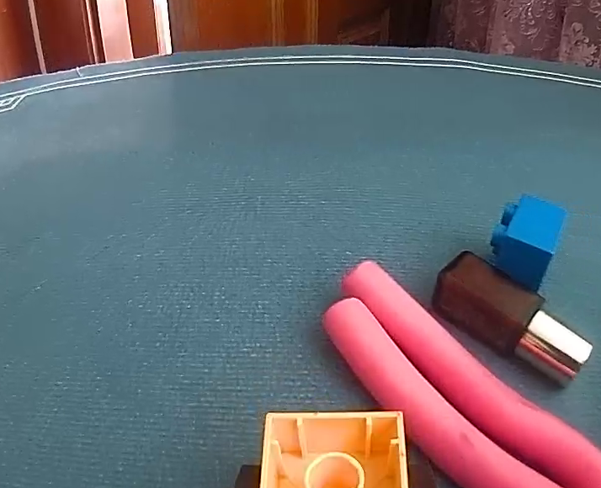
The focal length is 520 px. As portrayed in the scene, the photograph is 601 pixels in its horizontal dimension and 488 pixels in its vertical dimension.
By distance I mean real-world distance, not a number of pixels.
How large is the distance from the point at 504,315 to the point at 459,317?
1.8cm

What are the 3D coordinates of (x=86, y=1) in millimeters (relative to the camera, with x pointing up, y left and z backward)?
(550, 463, -976)

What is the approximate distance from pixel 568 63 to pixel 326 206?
16.15 inches

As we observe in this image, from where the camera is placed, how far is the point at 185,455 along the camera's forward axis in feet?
0.463

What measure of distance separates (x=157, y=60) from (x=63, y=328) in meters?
0.310

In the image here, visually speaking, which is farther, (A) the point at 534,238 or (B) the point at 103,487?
(A) the point at 534,238

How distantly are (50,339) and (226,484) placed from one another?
0.306 ft

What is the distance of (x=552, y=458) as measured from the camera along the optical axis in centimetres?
12.1

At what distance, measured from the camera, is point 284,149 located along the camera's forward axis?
282mm

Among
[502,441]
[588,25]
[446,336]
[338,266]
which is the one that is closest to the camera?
[502,441]

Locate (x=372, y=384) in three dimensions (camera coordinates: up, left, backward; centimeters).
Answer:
(-4.1, -2.1, -14.8)

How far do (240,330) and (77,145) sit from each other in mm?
199

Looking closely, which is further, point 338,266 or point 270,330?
point 338,266

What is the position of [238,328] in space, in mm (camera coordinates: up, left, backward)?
(-30, 22, -180)

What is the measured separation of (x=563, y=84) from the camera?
39.1 centimetres

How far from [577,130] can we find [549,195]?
10.7cm

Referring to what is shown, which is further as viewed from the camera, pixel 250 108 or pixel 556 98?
pixel 556 98

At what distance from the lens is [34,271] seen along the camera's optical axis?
0.212 metres

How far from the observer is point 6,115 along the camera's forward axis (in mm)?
368

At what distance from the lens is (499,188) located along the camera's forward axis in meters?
0.252

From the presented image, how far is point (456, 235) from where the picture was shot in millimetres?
220

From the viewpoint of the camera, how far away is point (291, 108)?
32.6cm

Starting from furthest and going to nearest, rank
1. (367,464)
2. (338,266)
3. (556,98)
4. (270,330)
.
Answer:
(556,98) > (338,266) > (270,330) > (367,464)
